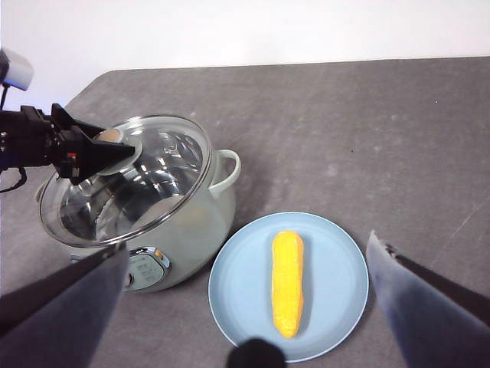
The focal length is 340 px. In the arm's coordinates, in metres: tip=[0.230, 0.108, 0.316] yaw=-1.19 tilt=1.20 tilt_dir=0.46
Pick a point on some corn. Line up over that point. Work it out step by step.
Corn: pixel (287, 283)
Going straight down, the gripper lands: below the picture
Gap right in the picture ~ -0.007 m
Gap up in the picture ~ 0.139 m
Picture right, in the arm's axes = (cos(yaw), sin(yaw)) = (cos(-1.19), sin(-1.19)) = (0.372, -0.928)
Picture up, in the arm's axes = (-sin(yaw), cos(yaw)) = (0.928, 0.372)
Move = gap right * picture right + gap up * picture up = -0.007 * (0.372, -0.928) + 0.139 * (0.928, 0.372) = (0.126, 0.058) m
Goal = tip + move = (0.230, 0.108) + (0.126, 0.058) = (0.356, 0.166) m
Distance to move = sqrt(0.126**2 + 0.058**2) = 0.139 m
Lined up before moving (within 0.02 m)? 0.139 >= 0.02, so no
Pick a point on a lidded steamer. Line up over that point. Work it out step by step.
Lidded steamer: pixel (192, 231)
Going straight down, the gripper lands: below the picture
Gap right in the picture ~ -0.115 m
Gap up in the picture ~ 0.192 m
Picture right, in the arm's axes = (cos(yaw), sin(yaw)) = (cos(-1.19), sin(-1.19)) = (0.372, -0.928)
Picture up, in the arm's axes = (-sin(yaw), cos(yaw)) = (0.928, 0.372)
Move = gap right * picture right + gap up * picture up = -0.115 * (0.372, -0.928) + 0.192 * (0.928, 0.372) = (0.135, 0.178) m
Goal = tip + move = (0.230, 0.108) + (0.135, 0.178) = (0.365, 0.286) m
Distance to move = sqrt(0.135**2 + 0.178**2) = 0.223 m
Lined up before moving (within 0.02 m)? 0.223 >= 0.02, so no
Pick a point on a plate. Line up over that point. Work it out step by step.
Plate: pixel (337, 307)
Going straight down, the gripper lands: below the picture
Gap right in the picture ~ 0.047 m
Gap up in the picture ~ 0.119 m
Picture right, in the arm's axes = (cos(yaw), sin(yaw)) = (cos(-1.19), sin(-1.19)) = (0.372, -0.928)
Picture up, in the arm's axes = (-sin(yaw), cos(yaw)) = (0.928, 0.372)
Move = gap right * picture right + gap up * picture up = 0.047 * (0.372, -0.928) + 0.119 * (0.928, 0.372) = (0.128, 0.001) m
Goal = tip + move = (0.230, 0.108) + (0.128, 0.001) = (0.358, 0.109) m
Distance to move = sqrt(0.128**2 + 0.001**2) = 0.128 m
Lined up before moving (within 0.02 m)? 0.128 >= 0.02, so no
